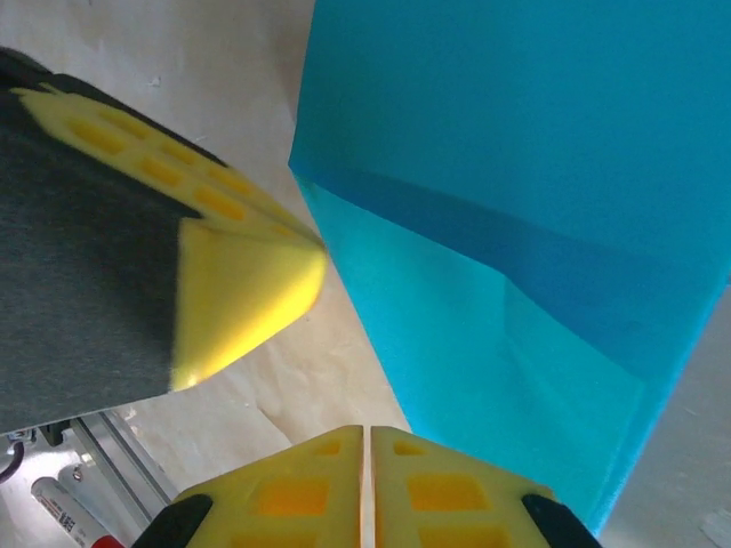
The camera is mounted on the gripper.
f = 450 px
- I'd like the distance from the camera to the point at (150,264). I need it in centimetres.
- approximately 7.3 centimetres
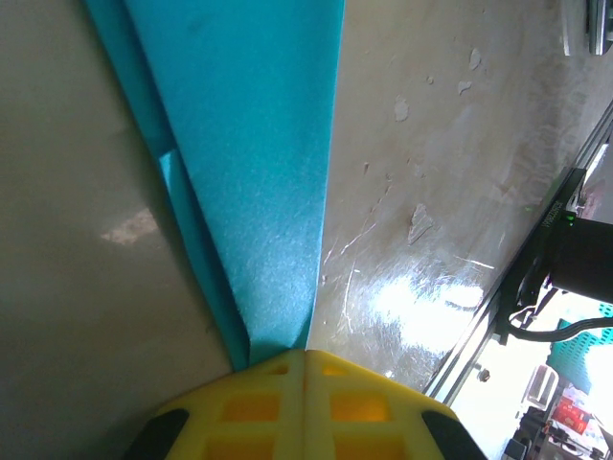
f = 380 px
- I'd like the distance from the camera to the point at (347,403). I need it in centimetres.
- approximately 7.2 centimetres
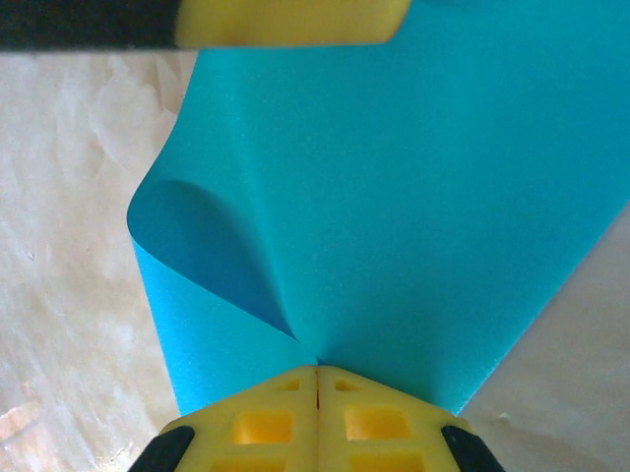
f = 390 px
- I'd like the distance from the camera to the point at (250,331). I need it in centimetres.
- approximately 10.0 centimetres
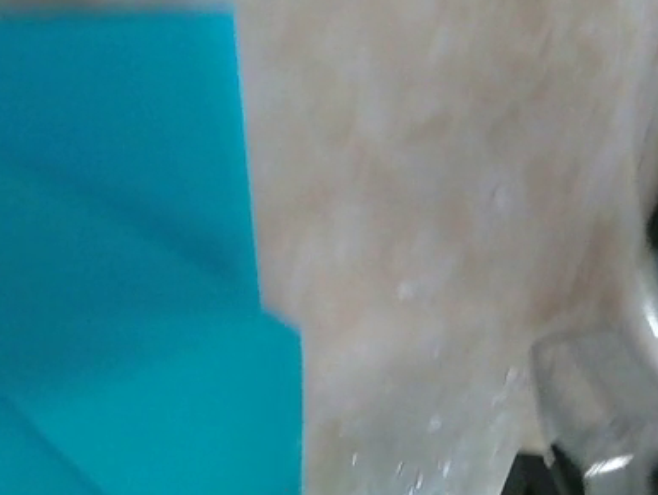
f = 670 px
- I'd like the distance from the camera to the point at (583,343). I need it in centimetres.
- approximately 15.5 centimetres
